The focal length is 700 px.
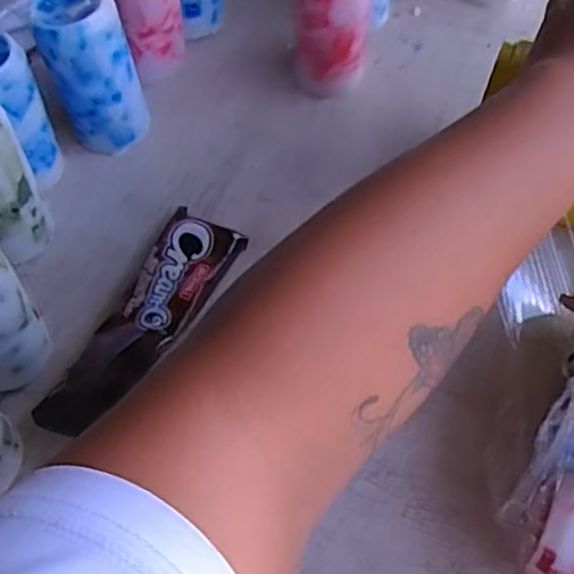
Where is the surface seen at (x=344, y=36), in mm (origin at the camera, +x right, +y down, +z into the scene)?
(37, -160, 456)

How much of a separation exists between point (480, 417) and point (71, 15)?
0.32 meters

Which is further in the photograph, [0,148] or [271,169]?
[271,169]

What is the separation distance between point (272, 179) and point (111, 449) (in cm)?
29.0

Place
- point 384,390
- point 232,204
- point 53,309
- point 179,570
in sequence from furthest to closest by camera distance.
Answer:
point 232,204 > point 53,309 > point 384,390 > point 179,570

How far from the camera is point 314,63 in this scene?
0.47 metres

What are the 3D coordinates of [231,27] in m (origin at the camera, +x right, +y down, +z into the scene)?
(-0.043, -0.201, 0.549)

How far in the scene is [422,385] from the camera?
0.26 metres

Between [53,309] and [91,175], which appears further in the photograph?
[91,175]

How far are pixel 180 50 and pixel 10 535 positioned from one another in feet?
1.31

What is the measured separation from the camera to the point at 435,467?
35.2 cm

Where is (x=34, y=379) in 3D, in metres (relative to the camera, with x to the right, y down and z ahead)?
(-0.140, 0.051, 0.384)

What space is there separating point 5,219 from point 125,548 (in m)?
0.27

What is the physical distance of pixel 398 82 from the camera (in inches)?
19.92

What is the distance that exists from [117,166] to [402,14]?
0.816 feet

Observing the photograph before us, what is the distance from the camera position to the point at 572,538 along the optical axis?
0.29 meters

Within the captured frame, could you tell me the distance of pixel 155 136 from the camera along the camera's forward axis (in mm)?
486

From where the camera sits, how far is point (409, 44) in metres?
0.53

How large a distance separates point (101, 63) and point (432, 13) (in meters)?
0.26

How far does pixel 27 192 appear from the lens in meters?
0.40

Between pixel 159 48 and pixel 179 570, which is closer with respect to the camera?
pixel 179 570

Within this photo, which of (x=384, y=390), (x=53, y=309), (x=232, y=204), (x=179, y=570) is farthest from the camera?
(x=232, y=204)

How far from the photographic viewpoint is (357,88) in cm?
50.5
